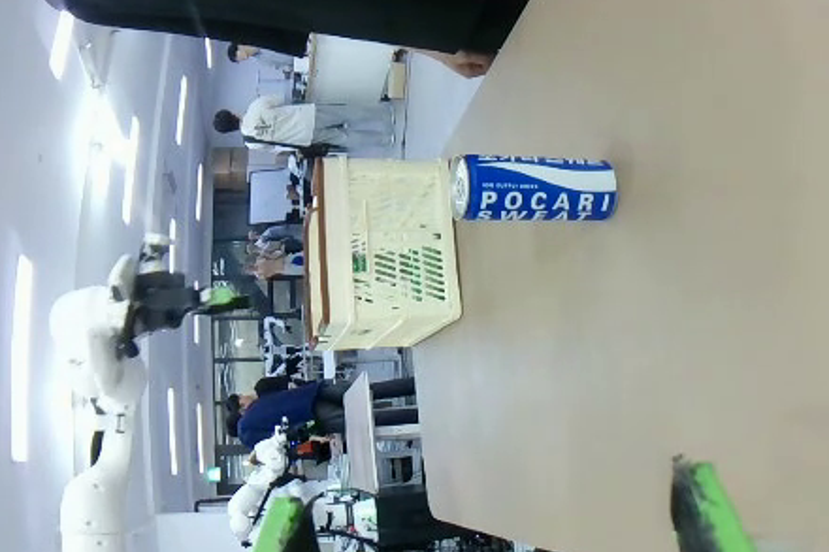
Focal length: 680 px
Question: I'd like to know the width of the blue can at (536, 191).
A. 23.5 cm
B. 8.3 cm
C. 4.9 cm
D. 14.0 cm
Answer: C

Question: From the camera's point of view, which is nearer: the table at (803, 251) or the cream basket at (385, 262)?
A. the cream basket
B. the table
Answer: B

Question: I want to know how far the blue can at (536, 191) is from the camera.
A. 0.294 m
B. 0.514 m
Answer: B

